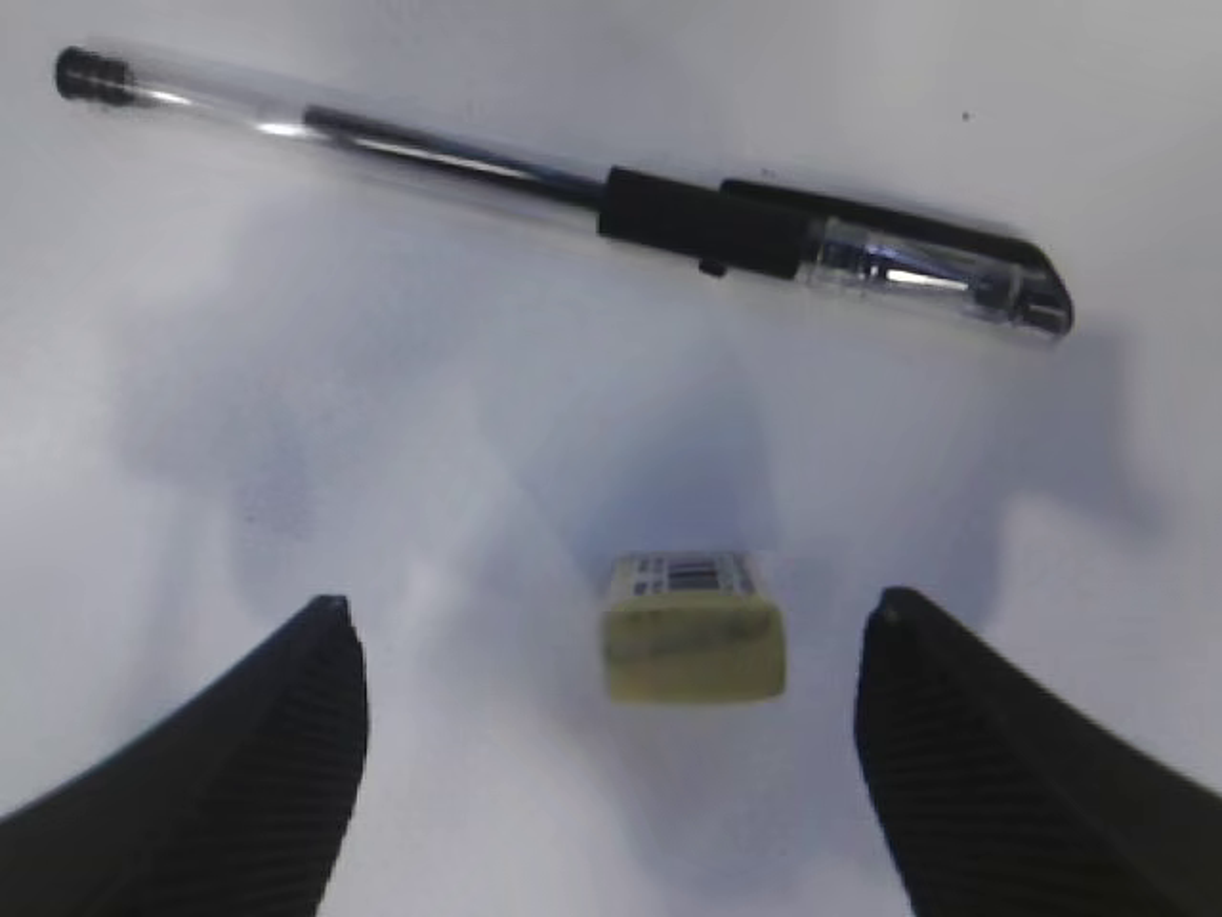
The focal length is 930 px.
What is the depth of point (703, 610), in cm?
11.5
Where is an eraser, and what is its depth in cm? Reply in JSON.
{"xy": [697, 627], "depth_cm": 11.4}
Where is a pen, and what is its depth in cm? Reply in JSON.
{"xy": [575, 186], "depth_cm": 14.1}
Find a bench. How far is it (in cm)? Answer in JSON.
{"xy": [384, 423], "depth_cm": 14.9}
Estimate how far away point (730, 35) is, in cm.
14.2
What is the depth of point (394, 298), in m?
0.15
